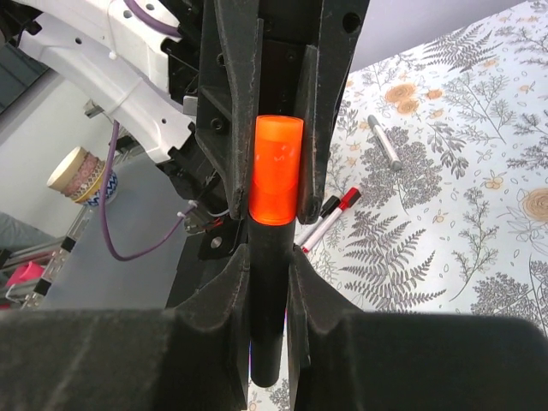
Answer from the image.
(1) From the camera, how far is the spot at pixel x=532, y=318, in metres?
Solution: ~0.265 metres
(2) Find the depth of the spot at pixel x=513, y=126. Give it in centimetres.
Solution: ~38.0 centimetres
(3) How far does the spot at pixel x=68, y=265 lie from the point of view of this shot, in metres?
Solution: ~0.730 metres
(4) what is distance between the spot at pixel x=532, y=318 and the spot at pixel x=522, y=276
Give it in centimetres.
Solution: ~3.7 centimetres
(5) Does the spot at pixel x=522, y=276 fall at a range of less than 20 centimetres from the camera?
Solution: No
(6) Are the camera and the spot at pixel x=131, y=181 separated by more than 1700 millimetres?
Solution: No
